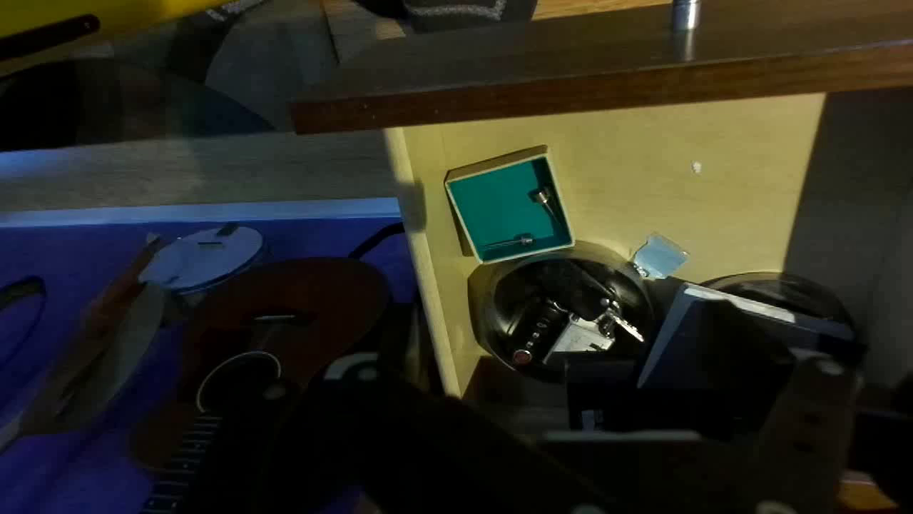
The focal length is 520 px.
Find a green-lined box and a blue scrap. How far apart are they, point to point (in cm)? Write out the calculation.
Green-lined box: pixel (500, 203), depth ~ 36.7 cm
Blue scrap: pixel (660, 255), depth ~ 37.2 cm
Offset across the image ~ 12.0 cm
Depth offset = 37.2 - 36.7 = 0.5 cm
Straight-line distance = sqrt(offset across the image**2 + depth offset**2) = sqrt(12.0**2 + 0.5**2) = 12.0 cm
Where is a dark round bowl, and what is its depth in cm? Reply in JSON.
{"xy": [500, 307], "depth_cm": 42.0}
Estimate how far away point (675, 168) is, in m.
0.335
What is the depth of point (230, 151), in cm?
174.7
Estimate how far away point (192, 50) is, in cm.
157.0
